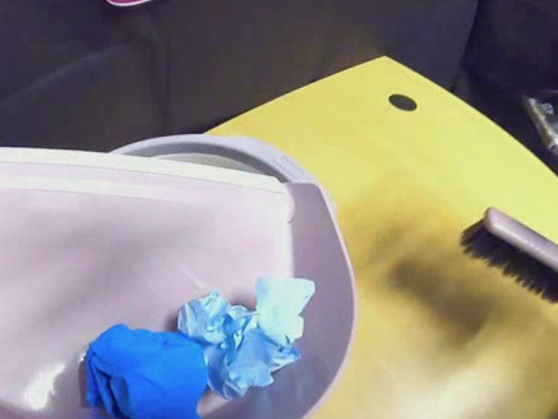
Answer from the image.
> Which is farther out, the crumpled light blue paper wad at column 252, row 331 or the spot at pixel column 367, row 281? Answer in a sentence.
The farther one is the spot at pixel column 367, row 281.
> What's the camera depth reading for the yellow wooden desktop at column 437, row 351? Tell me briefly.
Roughly 0.357 metres from the viewpoint.
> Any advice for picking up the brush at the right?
Grip it by the handle and keep the jaws clear of the bristles.
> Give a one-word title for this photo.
Cleanup
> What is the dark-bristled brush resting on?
the yellow tabletop
